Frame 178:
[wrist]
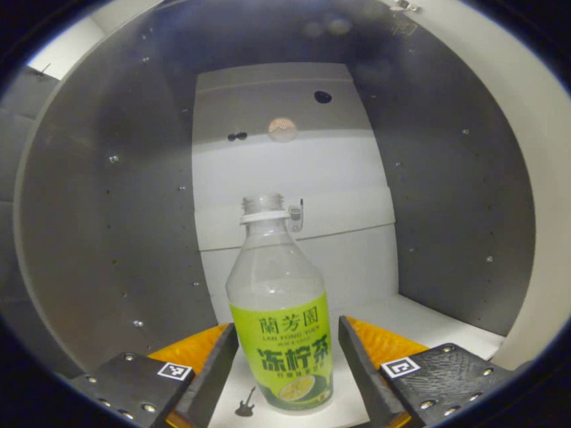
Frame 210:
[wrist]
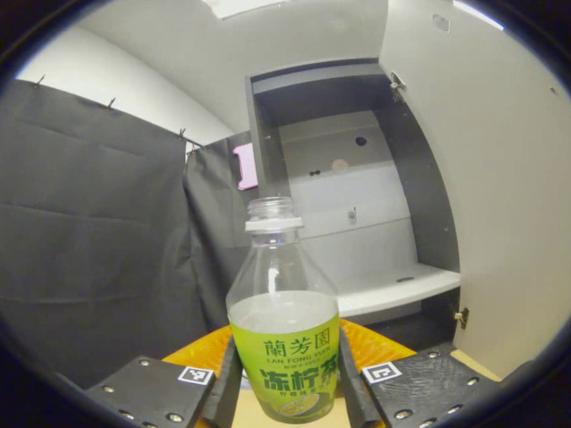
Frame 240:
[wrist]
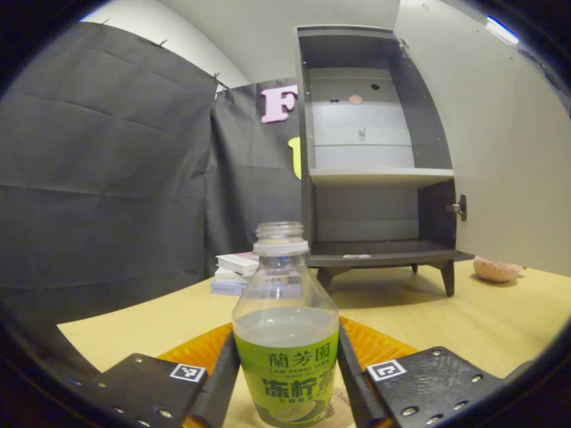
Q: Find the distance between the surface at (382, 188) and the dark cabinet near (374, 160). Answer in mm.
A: 131mm
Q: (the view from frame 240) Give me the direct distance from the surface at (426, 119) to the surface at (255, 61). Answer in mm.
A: 3080mm
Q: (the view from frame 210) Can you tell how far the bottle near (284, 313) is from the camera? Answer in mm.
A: 89mm
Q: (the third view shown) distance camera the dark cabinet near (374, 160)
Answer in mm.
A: 716mm
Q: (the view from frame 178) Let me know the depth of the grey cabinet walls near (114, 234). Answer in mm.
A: 141mm
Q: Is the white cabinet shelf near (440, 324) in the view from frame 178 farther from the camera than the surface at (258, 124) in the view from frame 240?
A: No
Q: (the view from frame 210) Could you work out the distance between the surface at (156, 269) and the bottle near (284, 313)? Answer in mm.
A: 1038mm
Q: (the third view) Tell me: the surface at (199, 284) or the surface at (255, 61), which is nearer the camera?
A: The surface at (199, 284)
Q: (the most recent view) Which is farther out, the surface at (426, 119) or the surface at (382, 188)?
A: The surface at (382, 188)
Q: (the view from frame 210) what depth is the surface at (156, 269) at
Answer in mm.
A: 872mm
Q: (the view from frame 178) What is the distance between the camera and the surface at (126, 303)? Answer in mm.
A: 133mm
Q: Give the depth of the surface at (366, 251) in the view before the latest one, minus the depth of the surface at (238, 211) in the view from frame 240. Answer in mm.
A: -502mm
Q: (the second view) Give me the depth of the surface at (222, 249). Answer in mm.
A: 1100mm
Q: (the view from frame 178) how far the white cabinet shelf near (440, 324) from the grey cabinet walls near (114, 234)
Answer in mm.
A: 419mm
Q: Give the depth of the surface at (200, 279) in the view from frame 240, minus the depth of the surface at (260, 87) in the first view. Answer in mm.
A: 662mm
